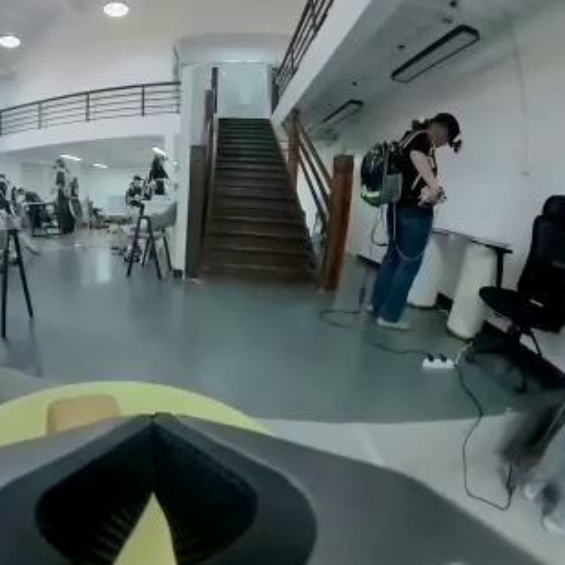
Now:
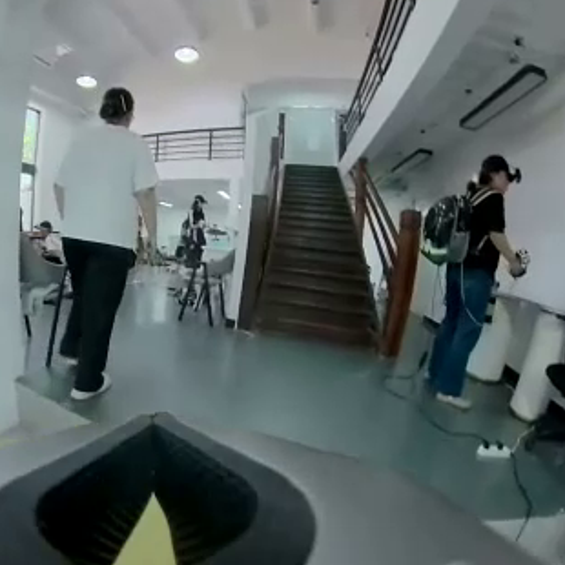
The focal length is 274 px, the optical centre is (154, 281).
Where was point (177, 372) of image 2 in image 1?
[135, 325]
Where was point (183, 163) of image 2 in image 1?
[115, 121]
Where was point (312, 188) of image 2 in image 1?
[246, 140]
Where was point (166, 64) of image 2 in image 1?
[94, 20]
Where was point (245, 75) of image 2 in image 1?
[176, 30]
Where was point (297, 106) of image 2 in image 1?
[230, 61]
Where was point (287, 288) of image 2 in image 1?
[228, 236]
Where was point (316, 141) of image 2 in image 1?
[248, 94]
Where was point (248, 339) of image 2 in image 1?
[196, 287]
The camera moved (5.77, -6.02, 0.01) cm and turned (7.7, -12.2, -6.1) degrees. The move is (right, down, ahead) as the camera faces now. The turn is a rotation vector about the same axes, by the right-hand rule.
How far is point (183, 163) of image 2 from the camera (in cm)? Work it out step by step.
Match in image 1: (115, 121)
Lens distortion: too large to triangulate
Depth by eye: about 657.4 cm
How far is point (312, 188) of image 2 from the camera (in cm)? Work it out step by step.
Match in image 1: (246, 140)
Lens distortion: too large to triangulate
Depth by eye: about 448.5 cm
